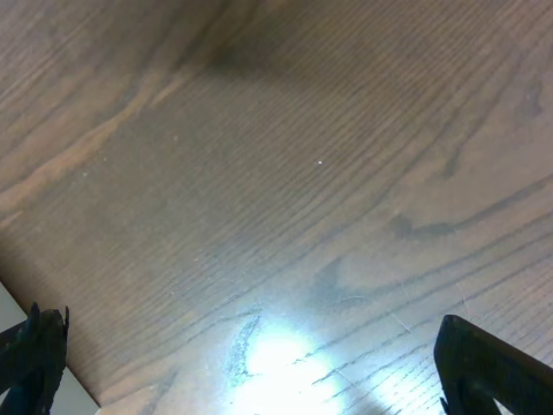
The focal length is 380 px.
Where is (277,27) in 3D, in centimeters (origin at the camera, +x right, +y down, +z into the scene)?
(0.0, -13.7, 28.3)

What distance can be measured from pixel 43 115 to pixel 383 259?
0.29 metres

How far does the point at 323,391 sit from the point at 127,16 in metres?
0.33

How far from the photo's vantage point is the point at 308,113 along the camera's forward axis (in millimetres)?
287

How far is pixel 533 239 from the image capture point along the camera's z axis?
0.946 feet

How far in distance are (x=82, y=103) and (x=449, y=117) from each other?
0.934ft

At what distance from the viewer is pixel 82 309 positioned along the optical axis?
29.9cm

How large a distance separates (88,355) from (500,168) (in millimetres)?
357

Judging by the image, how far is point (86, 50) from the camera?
28.7 centimetres

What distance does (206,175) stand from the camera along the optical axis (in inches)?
11.44

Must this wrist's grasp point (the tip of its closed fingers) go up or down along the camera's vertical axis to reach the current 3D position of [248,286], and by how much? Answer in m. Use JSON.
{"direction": "down", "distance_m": 0.028}

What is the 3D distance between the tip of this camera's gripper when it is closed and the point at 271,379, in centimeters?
22.9

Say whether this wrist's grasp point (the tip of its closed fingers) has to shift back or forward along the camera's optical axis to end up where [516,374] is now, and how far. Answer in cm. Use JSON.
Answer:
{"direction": "back", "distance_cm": 2.3}

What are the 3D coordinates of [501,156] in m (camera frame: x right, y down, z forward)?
(0.165, -0.038, 0.286)

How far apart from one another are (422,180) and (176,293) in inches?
8.24

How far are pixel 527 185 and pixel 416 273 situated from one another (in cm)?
10.3

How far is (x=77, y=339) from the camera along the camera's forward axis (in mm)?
300

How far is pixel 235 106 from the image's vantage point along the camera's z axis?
287 millimetres

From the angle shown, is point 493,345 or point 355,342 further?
point 355,342

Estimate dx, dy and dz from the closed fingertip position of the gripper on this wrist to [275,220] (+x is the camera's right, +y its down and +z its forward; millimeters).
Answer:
(6, -24, 197)

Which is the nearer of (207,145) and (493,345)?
(493,345)

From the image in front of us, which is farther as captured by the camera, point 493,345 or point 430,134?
point 430,134

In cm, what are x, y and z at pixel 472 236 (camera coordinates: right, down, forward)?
(14.6, 2.2, 28.9)

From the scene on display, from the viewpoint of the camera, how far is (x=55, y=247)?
0.30m

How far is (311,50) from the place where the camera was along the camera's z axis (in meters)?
0.28
